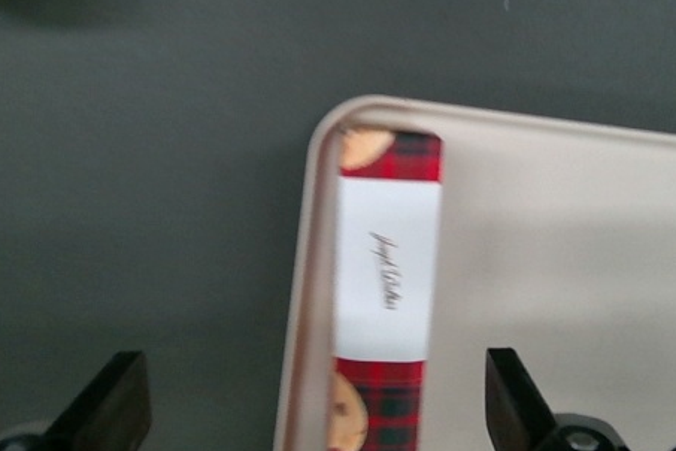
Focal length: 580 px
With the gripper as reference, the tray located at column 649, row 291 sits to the right.
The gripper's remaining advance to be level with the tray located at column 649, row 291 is 117 millimeters.
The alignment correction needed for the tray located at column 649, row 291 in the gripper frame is 159 millimeters to the right and 30 millimeters down.
